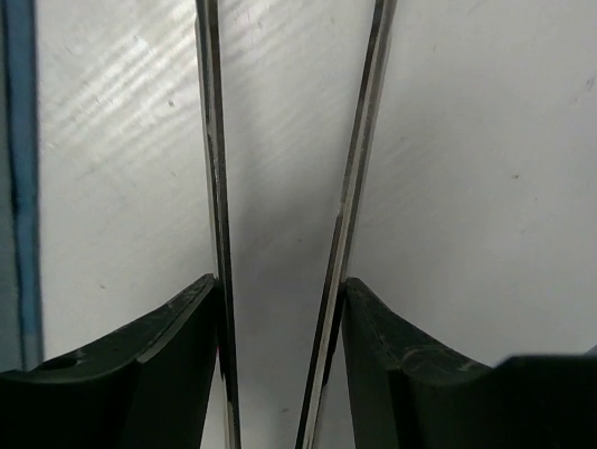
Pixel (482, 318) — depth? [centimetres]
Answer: 19.0 centimetres
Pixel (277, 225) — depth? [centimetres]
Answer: 17.2 centimetres
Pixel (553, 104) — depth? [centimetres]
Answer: 17.2 centimetres
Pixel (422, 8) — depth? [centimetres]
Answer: 15.9 centimetres
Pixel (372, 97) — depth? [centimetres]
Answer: 16.5 centimetres
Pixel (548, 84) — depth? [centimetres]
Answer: 17.0 centimetres
